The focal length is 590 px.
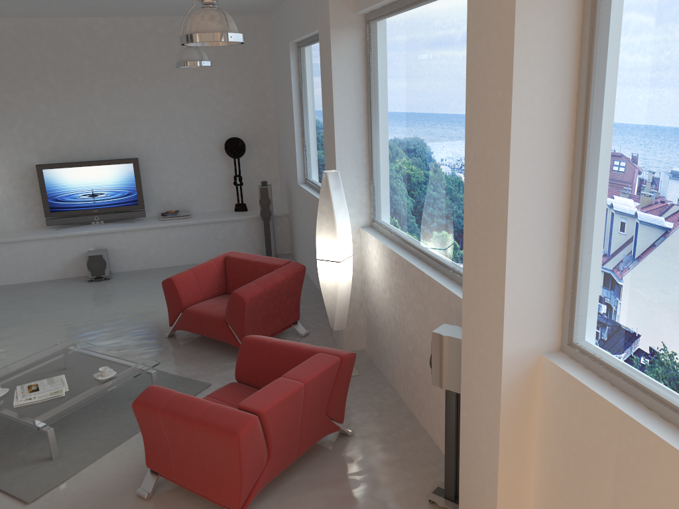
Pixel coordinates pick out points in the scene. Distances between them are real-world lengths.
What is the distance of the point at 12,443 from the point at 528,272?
3.89 meters

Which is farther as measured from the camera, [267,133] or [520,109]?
[267,133]

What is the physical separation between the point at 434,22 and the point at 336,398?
2.51 metres

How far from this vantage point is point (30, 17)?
787cm

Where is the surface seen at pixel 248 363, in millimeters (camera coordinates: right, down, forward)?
(-655, 790, 4257)

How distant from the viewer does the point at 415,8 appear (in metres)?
3.95

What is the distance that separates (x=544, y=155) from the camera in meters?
2.46

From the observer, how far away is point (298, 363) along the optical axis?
4.02m

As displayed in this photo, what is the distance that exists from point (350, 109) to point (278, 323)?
85.6 inches

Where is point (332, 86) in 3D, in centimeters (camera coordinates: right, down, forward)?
(-6, -141, 494)

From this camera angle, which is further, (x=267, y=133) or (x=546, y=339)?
(x=267, y=133)

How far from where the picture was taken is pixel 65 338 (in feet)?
20.4

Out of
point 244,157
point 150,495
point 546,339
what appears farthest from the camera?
point 244,157

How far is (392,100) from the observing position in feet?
14.9

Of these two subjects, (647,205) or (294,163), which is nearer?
(647,205)

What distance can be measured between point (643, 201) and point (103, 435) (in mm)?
3937

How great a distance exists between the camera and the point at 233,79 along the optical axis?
28.9 ft

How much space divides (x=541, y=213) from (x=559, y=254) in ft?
0.73

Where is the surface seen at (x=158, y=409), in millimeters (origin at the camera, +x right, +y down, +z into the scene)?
(-1068, 912, 3464)

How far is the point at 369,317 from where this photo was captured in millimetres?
5369

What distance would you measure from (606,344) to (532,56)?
1.23 m

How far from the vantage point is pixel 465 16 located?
10.8ft

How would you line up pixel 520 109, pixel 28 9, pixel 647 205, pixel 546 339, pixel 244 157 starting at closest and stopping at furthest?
1. pixel 647 205
2. pixel 520 109
3. pixel 546 339
4. pixel 28 9
5. pixel 244 157
